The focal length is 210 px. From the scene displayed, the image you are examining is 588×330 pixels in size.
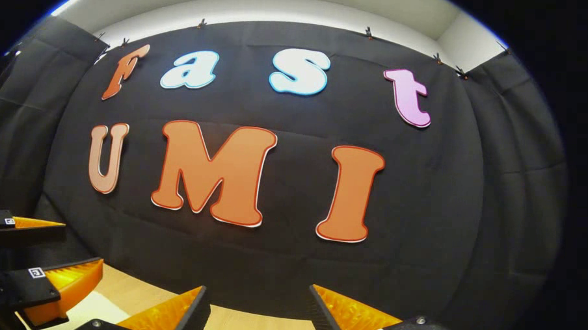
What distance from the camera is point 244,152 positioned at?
0.57 m

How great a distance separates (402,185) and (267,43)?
2.297ft

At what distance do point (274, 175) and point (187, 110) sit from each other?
0.37m

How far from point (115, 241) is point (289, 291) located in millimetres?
671

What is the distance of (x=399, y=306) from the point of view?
0.52 metres

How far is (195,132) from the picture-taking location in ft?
1.88

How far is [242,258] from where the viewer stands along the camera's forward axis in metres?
0.53

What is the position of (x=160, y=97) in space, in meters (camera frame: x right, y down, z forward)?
(-0.448, -0.294, 0.599)

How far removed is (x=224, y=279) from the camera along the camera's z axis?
52.4 cm

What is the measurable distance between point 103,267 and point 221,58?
3.493 feet

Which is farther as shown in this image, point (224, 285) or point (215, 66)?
point (215, 66)

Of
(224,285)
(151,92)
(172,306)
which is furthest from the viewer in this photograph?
(151,92)

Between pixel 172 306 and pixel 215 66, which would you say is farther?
pixel 215 66

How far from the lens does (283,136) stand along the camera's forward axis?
583mm

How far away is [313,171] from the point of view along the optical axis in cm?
57.2

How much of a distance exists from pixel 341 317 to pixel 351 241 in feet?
1.66

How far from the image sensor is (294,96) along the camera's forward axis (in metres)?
0.61

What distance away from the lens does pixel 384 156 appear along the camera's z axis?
0.59 metres

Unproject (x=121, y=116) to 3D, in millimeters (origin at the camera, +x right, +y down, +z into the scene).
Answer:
(-632, -248, 579)

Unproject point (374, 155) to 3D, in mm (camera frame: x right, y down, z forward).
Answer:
(238, -38, 588)

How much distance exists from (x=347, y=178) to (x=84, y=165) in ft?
3.27

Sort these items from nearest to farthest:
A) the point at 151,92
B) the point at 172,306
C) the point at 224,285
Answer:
the point at 172,306 → the point at 224,285 → the point at 151,92
